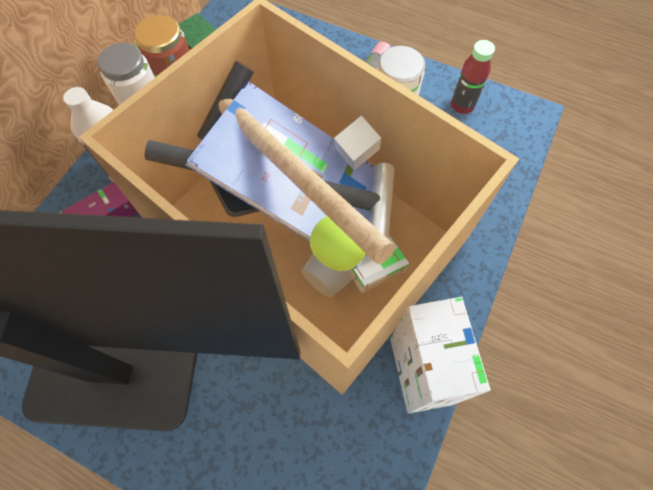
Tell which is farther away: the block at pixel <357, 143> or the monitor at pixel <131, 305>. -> the block
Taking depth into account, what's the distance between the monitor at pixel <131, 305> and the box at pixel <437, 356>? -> roughly 30.5 centimetres
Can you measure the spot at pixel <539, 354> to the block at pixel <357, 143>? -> roughly 103.6 centimetres
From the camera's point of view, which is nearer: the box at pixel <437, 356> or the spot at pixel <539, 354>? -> the box at pixel <437, 356>
